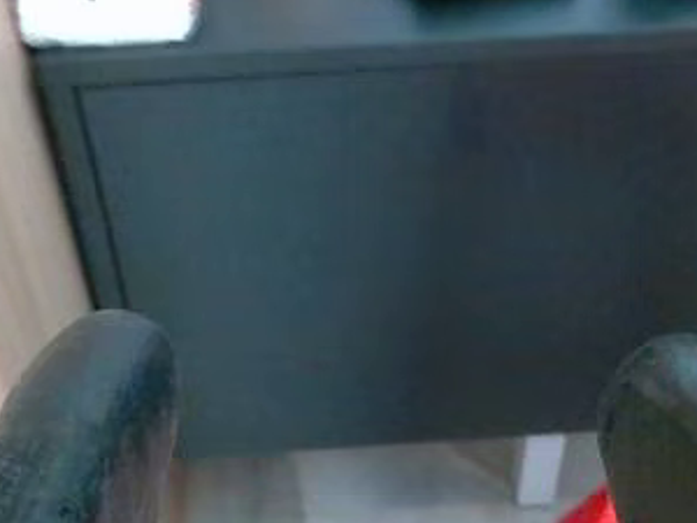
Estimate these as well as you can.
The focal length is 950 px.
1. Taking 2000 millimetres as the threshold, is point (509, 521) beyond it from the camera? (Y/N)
N
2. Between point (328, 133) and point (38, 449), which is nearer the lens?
That would be point (38, 449).
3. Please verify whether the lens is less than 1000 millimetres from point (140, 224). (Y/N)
Y
